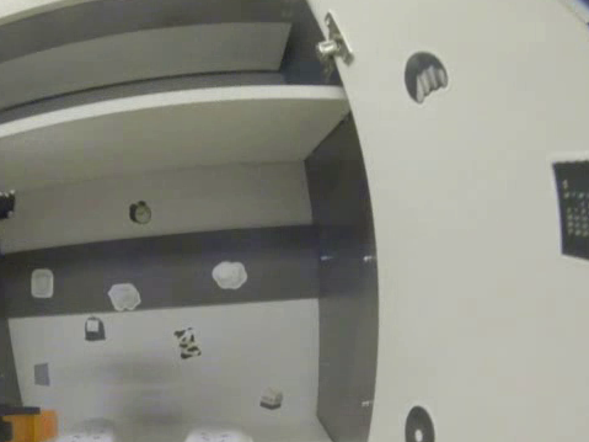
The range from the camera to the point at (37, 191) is five hundred fifty-one millimetres.
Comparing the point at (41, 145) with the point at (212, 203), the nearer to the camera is the point at (41, 145).
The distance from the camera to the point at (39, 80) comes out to five hundred two millimetres.
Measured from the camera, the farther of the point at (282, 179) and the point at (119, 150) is the point at (282, 179).
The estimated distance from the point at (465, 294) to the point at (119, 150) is four hundred twenty-one millimetres.
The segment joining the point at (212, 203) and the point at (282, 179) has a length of one hundred twenty-two millimetres.
